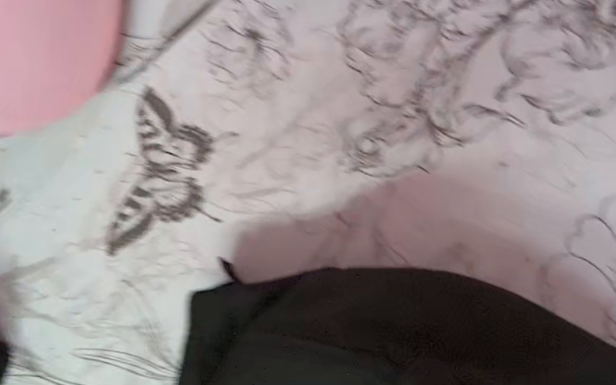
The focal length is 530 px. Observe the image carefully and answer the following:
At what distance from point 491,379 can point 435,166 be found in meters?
0.120

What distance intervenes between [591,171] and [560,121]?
2.7 cm

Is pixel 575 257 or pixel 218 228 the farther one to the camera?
pixel 218 228

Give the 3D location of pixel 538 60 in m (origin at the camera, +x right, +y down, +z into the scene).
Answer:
(0.119, -0.064, 0.265)

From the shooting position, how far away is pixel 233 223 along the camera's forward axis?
0.291 m

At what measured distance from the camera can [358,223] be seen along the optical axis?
0.274m

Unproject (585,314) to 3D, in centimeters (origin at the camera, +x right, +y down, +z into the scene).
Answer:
(12.7, 5.1, 24.1)

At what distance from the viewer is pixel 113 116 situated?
323 millimetres

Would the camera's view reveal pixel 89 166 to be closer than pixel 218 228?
No

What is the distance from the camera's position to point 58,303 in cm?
30.9

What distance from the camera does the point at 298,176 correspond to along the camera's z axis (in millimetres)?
287

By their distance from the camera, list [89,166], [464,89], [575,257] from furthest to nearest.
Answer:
[89,166] > [464,89] > [575,257]

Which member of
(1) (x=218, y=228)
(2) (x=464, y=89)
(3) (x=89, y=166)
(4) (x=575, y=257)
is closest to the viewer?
(4) (x=575, y=257)

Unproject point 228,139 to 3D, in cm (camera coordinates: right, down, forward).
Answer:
(-4.4, -2.9, 30.1)

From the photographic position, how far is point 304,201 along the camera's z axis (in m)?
0.283

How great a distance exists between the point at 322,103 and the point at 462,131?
76 millimetres

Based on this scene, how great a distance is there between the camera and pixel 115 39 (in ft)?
1.039

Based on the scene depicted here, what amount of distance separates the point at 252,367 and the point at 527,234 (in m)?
0.142

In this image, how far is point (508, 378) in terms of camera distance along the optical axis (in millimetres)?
170

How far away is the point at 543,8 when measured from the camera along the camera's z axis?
0.884 ft

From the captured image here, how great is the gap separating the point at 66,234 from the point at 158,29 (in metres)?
0.125

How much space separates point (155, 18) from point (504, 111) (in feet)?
0.700

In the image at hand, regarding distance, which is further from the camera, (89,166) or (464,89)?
(89,166)
